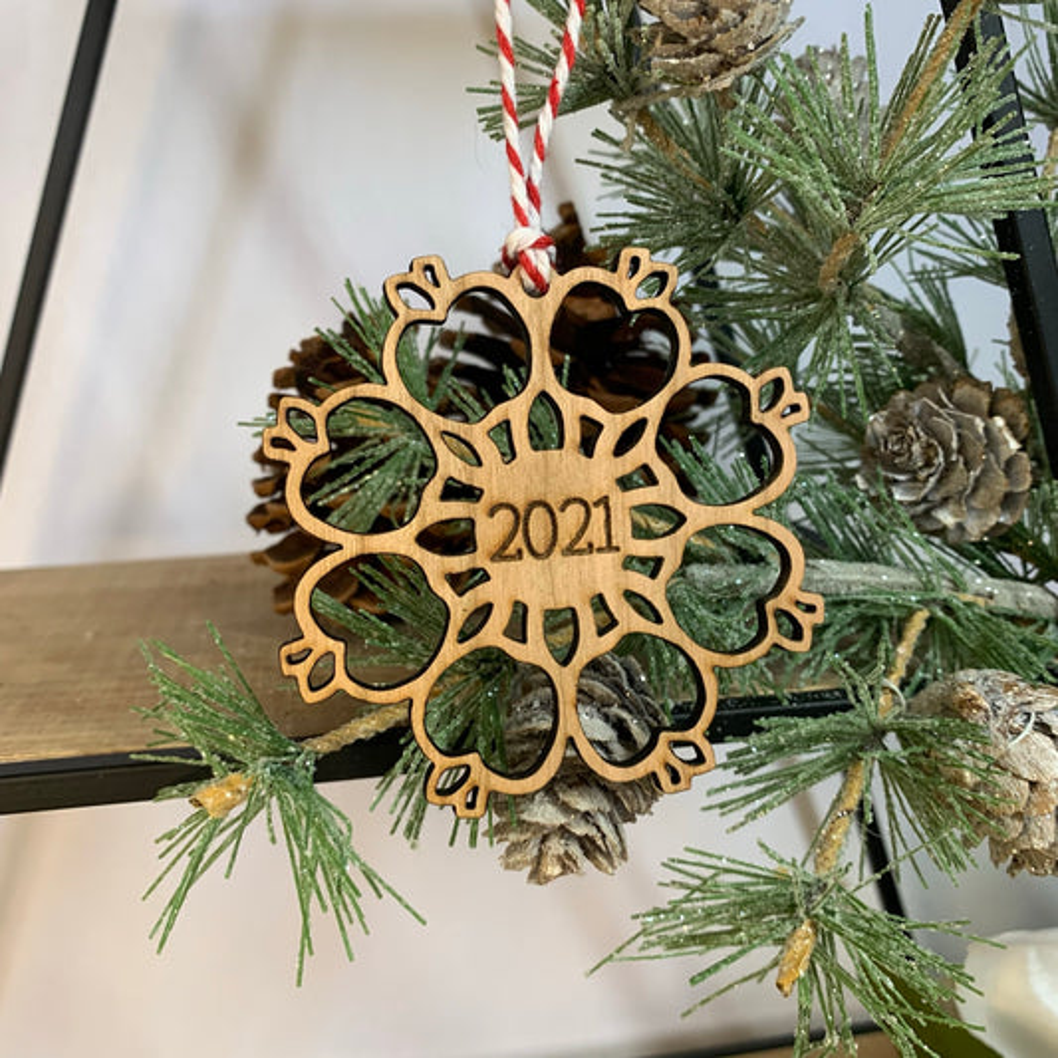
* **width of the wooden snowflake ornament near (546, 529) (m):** 0.08
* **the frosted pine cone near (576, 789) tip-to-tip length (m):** 0.04
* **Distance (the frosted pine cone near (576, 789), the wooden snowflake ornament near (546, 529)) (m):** 0.04
